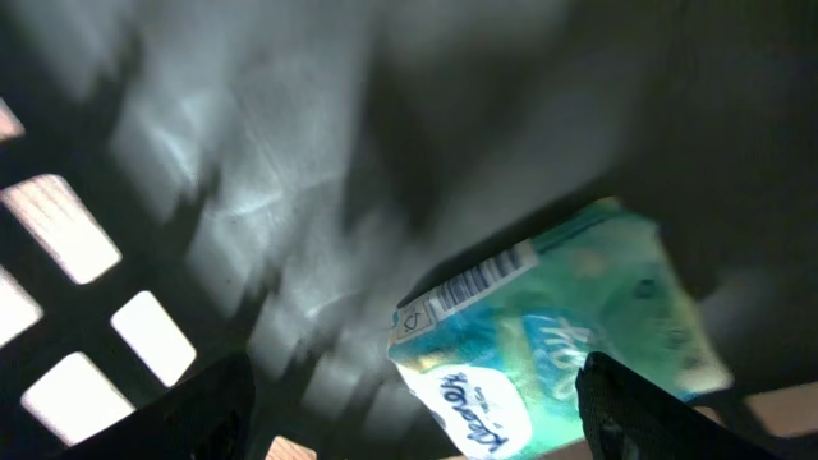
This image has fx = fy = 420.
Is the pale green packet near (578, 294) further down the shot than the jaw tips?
no
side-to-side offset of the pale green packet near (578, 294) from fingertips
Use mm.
right: 41 mm
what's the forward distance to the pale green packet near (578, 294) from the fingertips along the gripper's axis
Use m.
0.011 m
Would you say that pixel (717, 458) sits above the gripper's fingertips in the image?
no
